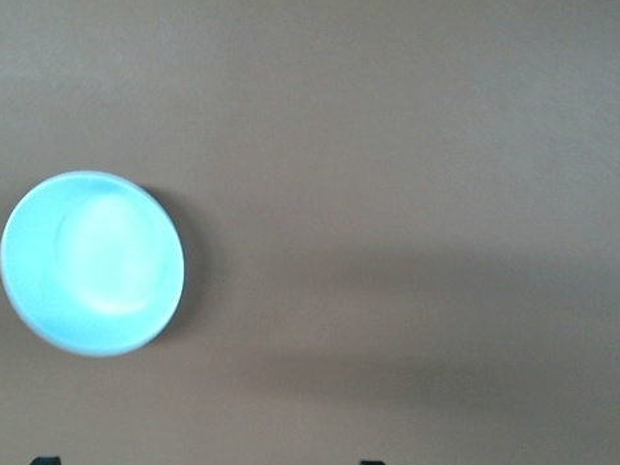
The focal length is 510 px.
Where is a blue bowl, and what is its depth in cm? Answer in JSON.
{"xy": [90, 253], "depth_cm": 36.0}
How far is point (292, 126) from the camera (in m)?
0.34
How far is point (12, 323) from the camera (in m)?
0.38
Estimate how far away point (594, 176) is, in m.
0.34
